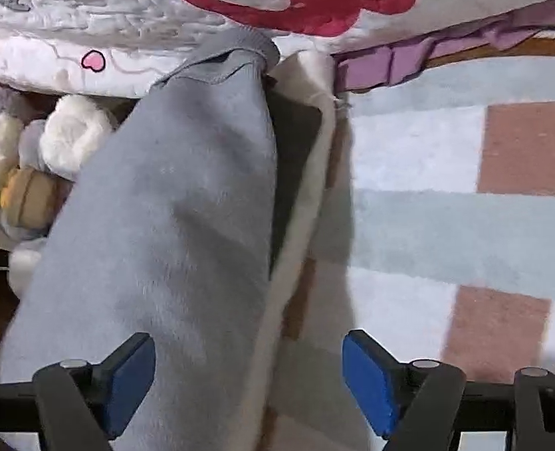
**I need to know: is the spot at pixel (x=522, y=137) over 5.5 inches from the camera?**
Yes

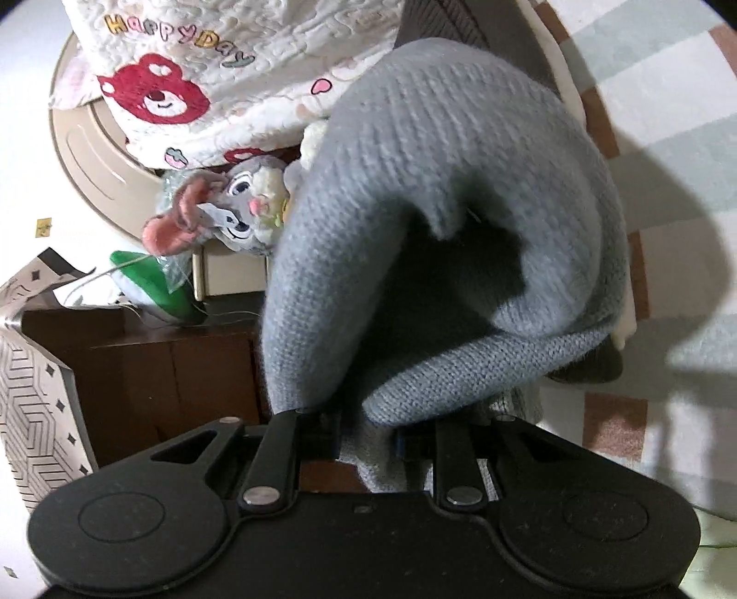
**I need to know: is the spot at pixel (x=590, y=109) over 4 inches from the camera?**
Yes

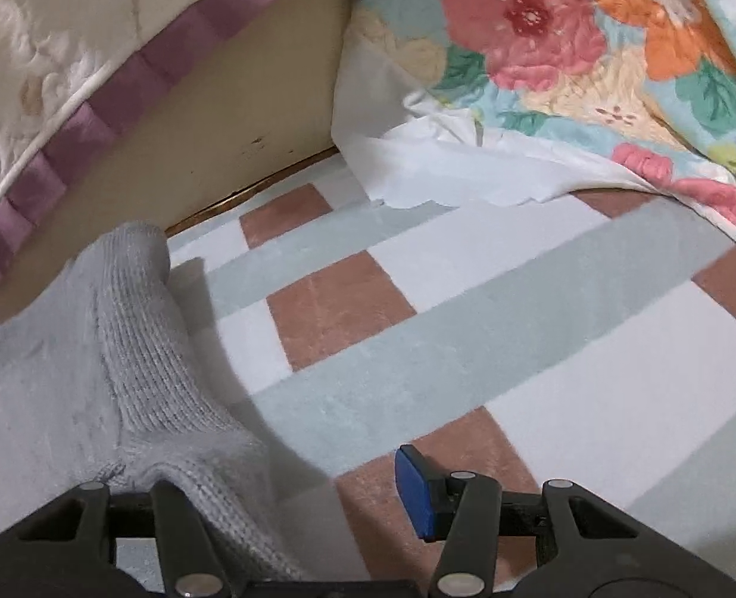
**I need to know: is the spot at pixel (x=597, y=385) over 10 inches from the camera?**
No

